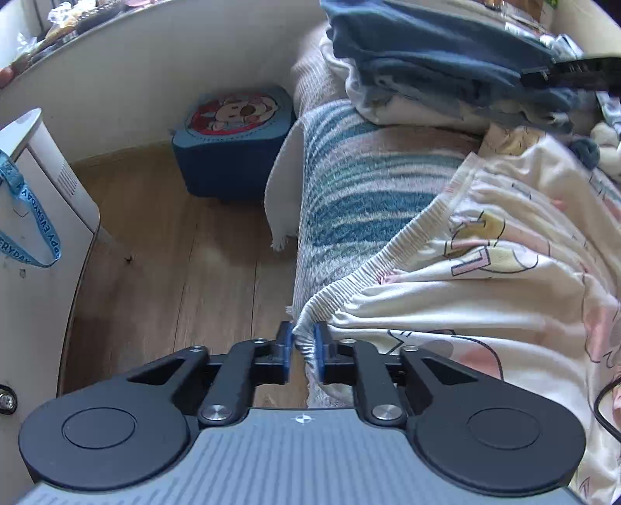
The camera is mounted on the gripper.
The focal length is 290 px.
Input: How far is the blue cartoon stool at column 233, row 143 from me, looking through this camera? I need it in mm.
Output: around 509 millimeters
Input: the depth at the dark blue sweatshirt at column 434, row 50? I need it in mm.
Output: around 215 millimeters
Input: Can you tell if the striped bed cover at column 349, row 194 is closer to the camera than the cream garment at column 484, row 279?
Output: no
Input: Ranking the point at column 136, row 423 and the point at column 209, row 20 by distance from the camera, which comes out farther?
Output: the point at column 209, row 20
